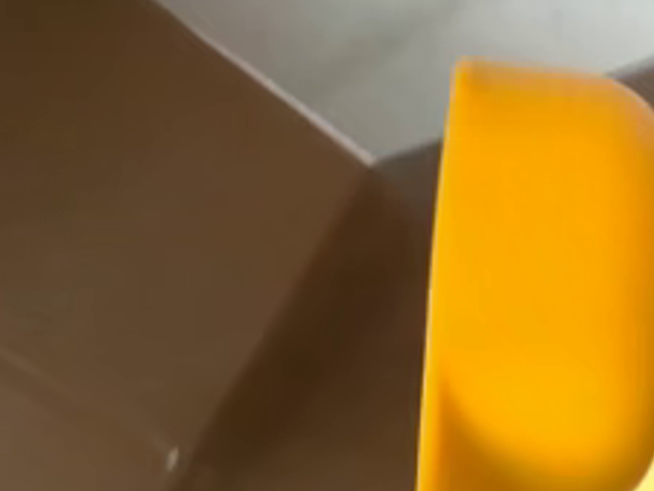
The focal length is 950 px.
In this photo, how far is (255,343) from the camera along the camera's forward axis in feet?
3.617

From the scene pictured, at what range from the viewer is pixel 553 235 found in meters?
0.093

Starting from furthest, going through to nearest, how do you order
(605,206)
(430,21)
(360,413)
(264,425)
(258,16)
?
(258,16) > (264,425) > (430,21) > (360,413) > (605,206)

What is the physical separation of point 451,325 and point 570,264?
1.4 cm

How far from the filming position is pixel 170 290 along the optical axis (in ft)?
3.536

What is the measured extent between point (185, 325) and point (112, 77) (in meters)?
0.286

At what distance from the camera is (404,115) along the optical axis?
3.314ft

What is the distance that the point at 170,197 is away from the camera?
1090 millimetres

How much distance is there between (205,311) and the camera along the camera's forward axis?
108.7cm

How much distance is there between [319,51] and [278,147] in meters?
0.177

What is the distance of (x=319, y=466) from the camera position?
75.1 centimetres

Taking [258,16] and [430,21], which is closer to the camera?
[430,21]

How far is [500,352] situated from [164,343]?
100.2 centimetres

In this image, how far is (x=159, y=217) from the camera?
1.082m

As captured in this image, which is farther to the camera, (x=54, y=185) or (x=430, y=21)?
(x=54, y=185)

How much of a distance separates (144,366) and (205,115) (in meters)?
0.292

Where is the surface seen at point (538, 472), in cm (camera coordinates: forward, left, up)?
(9.3, -2.1, -2.3)

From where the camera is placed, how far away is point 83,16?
108.3cm

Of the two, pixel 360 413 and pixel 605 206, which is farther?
pixel 360 413

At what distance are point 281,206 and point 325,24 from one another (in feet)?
0.853

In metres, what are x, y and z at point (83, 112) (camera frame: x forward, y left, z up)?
(1.071, 0.261, 0.144)

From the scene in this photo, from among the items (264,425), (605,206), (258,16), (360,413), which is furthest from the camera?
(258,16)

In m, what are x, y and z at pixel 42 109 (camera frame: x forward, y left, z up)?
(1.057, 0.300, 0.145)
